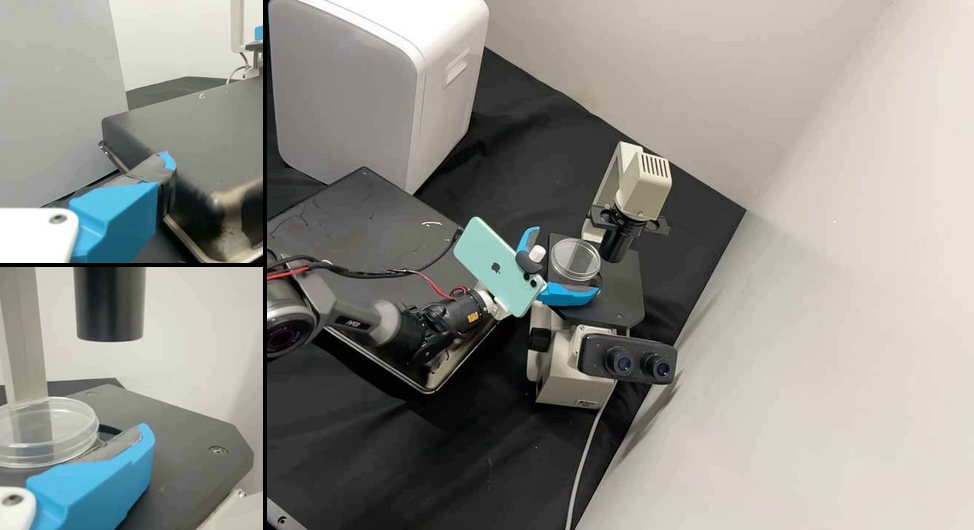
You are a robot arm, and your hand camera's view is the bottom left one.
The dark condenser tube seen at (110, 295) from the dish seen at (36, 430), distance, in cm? ~11.4 cm
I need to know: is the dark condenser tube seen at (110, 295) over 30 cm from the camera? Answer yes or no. No
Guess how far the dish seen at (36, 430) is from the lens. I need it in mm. That's 205 mm.
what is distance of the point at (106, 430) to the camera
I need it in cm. Maybe 23.0 cm.
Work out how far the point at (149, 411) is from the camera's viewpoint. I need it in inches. I'd estimate 10.2 in.
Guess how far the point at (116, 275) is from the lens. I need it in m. I'd say 0.158 m.
